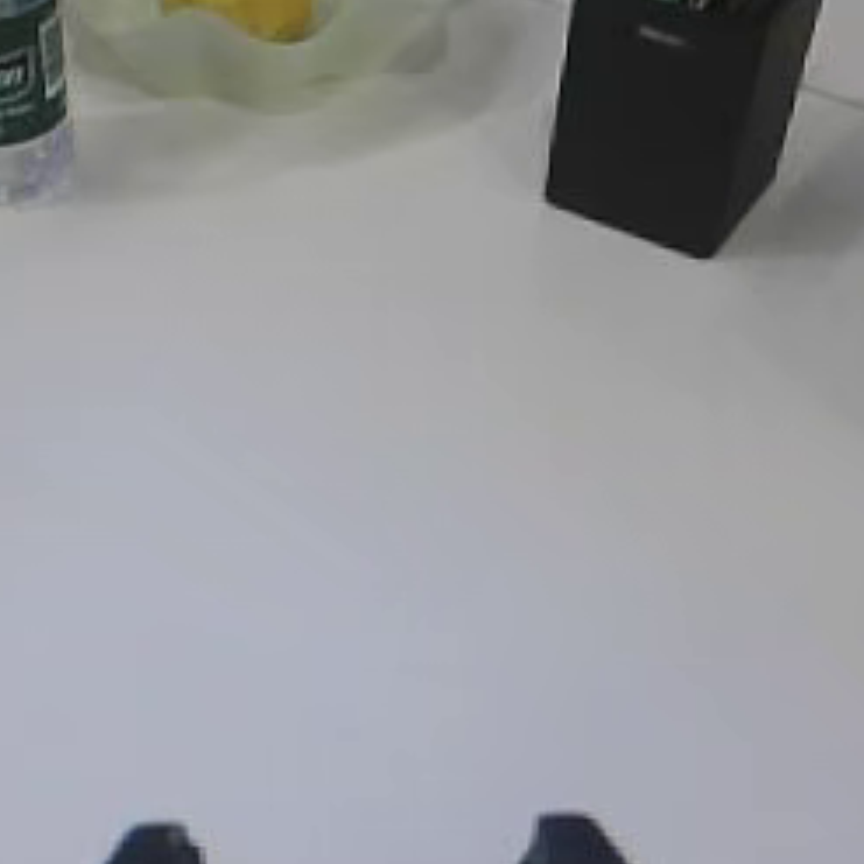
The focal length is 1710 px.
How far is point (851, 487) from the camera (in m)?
0.58
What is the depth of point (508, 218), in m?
0.68
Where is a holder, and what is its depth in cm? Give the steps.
Pixel: (676, 106)
Endpoints: (565, 62), (787, 112)
Size in pixels = √((787 - 565)² + (112 - 62)²) = 228 px
True size ≈ 8.7 cm
Distance = focal length × true size / size in pixels = 1710 × 8.7 / 228 = 65.2 cm
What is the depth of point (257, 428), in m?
0.59
